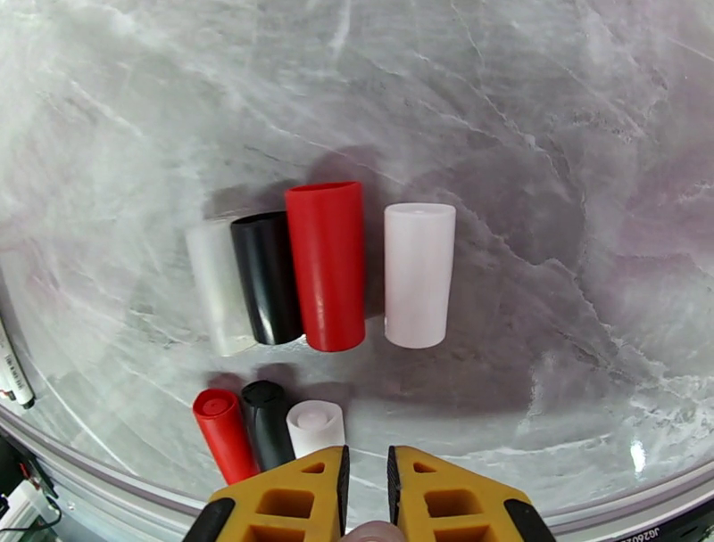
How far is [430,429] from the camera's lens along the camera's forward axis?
0.110 meters

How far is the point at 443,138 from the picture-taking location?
3.27 inches

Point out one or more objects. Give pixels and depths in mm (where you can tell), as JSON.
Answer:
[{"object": "loose caps", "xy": [327, 266], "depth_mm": 83}, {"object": "pink cap", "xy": [361, 533]}]

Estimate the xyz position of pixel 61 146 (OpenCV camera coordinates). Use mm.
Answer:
(-119, -49, 100)

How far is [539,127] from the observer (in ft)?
0.256

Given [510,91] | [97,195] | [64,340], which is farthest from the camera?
[64,340]

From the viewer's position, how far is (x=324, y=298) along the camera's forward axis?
0.085m

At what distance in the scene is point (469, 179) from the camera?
0.279ft

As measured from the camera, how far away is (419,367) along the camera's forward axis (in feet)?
0.339

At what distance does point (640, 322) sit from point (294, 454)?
11.5 cm

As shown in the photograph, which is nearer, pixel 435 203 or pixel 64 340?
pixel 435 203

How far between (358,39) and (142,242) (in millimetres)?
89

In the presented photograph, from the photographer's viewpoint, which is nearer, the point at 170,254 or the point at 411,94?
the point at 411,94

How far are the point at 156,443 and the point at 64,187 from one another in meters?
0.120

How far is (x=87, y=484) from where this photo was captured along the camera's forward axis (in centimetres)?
19.4

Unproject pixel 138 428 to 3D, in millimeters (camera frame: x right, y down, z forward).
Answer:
(-107, 73, 140)

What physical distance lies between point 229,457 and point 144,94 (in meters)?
0.122

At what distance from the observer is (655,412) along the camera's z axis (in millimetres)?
96
